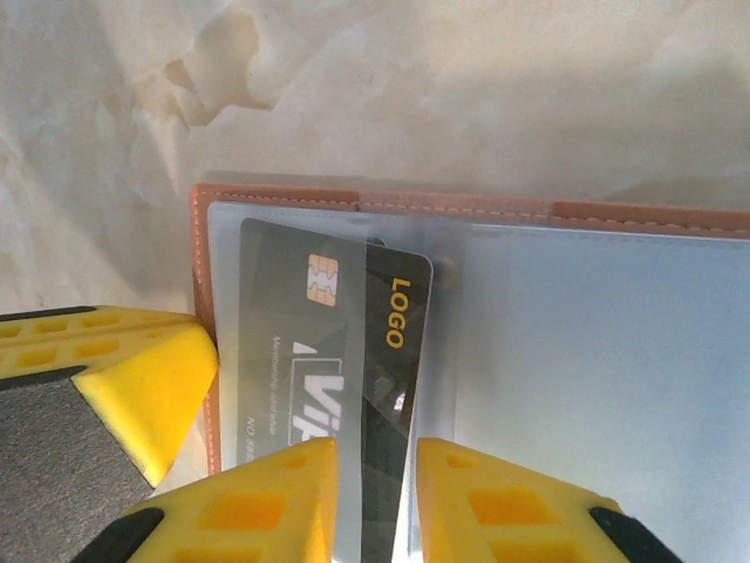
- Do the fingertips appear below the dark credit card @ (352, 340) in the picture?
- Yes
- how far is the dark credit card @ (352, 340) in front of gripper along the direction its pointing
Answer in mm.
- Roughly 21 mm
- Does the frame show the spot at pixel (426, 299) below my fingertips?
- No
